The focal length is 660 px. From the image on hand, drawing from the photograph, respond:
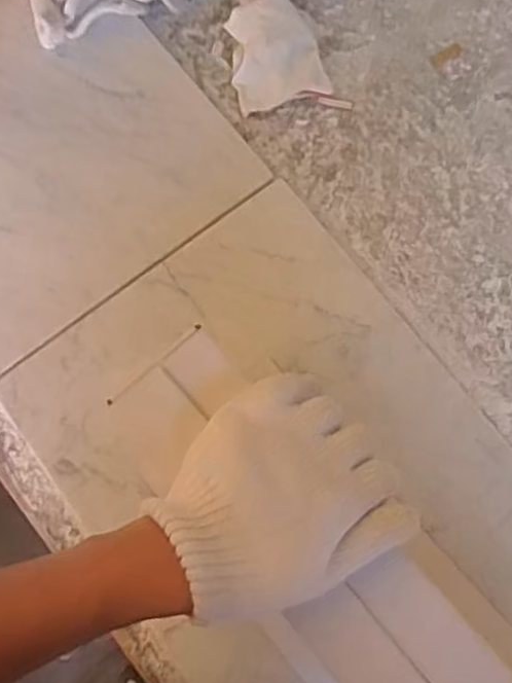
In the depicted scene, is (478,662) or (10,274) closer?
(478,662)

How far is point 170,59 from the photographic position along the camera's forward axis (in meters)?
0.635

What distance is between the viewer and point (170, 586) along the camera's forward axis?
300mm

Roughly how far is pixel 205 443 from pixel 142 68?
1.396 feet

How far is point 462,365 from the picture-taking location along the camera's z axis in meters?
0.538

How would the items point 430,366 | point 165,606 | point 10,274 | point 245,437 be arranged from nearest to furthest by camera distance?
point 165,606, point 245,437, point 430,366, point 10,274

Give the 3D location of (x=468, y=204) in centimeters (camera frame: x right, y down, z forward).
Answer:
(18.6, -12.0, 58.1)

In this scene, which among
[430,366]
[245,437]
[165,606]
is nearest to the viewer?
[165,606]

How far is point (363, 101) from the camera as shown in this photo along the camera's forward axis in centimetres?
61.6

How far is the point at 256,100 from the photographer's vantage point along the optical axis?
0.614 meters

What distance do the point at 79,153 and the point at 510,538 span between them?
48.8 centimetres

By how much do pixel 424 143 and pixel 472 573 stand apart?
371mm

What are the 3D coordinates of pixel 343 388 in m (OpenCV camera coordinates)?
(0.071, 0.038, 0.529)

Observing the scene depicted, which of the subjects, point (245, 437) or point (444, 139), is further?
point (444, 139)

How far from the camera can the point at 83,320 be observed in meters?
0.568

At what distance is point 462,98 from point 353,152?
0.114 metres

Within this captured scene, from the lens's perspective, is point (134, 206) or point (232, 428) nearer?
point (232, 428)

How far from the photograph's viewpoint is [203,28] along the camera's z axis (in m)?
0.650

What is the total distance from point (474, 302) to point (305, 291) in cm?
14.4

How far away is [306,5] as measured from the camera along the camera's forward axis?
645 mm

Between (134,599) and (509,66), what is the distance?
0.568 meters

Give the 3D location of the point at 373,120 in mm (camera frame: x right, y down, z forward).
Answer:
(107, -200, 610)

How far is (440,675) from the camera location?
31.8 cm
